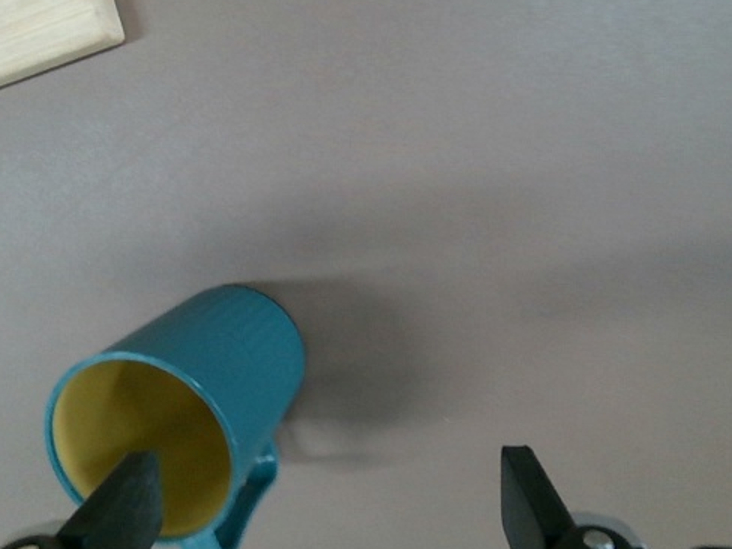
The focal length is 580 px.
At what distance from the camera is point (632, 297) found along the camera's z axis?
0.265 m

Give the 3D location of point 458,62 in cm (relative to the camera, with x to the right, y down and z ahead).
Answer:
(4.1, -9.4, 25.2)

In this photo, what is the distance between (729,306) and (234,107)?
246 millimetres

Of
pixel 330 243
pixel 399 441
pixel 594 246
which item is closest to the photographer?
pixel 594 246

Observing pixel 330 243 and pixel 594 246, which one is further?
pixel 330 243

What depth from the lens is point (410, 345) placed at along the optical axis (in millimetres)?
291

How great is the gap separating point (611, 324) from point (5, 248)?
0.318 meters

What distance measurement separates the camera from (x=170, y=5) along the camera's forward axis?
26.8 cm

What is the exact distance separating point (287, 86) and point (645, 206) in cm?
17.1

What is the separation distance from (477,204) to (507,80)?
57mm

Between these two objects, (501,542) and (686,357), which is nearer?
(686,357)

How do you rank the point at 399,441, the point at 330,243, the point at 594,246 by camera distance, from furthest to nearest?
the point at 399,441
the point at 330,243
the point at 594,246

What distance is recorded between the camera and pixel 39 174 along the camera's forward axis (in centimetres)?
30.4

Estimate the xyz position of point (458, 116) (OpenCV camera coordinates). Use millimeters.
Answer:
(42, -71, 258)

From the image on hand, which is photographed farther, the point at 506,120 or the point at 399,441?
the point at 399,441

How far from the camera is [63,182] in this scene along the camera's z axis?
0.302 m

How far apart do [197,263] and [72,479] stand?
118mm

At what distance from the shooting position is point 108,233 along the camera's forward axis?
306 millimetres

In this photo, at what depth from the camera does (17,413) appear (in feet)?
1.127

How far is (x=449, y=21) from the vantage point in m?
0.248

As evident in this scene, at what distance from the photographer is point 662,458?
0.927 ft

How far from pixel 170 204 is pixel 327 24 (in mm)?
119

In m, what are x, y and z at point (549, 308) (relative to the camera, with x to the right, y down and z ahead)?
(0.086, 0.016, 0.273)
